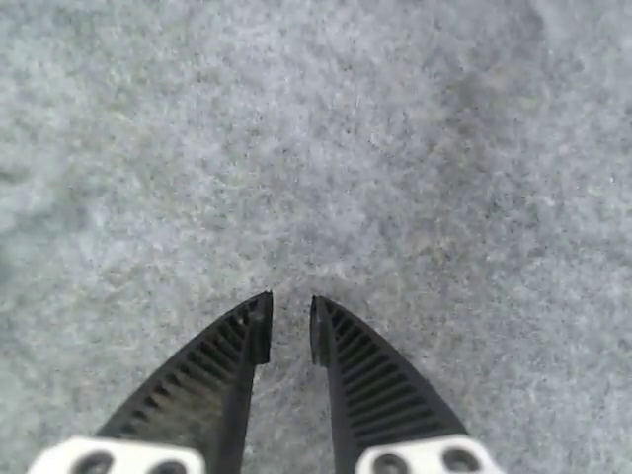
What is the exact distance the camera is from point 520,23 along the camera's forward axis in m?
0.151

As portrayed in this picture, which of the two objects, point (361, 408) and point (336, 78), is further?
point (336, 78)

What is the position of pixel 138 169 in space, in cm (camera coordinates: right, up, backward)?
(-5.4, 2.0, -13.1)

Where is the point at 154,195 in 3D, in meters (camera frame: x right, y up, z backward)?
(-0.050, 0.013, -0.131)

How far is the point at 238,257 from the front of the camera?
0.437 feet

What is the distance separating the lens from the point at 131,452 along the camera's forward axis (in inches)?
2.78

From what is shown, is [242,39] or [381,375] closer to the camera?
[381,375]

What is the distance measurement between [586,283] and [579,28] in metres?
0.088

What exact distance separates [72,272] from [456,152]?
0.399ft

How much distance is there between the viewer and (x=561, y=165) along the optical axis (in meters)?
0.150

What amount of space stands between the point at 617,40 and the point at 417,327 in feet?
0.405

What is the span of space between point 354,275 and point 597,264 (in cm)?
8.4

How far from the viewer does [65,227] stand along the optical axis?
127mm

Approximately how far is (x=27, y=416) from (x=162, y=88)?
0.329 ft

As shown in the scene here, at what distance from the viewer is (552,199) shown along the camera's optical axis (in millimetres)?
149

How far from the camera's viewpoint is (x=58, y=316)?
0.125m

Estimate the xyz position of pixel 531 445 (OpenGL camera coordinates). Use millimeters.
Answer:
(66, -66, -142)

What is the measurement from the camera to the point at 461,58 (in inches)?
5.81

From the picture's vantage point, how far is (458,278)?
14.2 cm

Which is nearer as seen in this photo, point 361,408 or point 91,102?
point 361,408

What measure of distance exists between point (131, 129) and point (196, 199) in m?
0.028
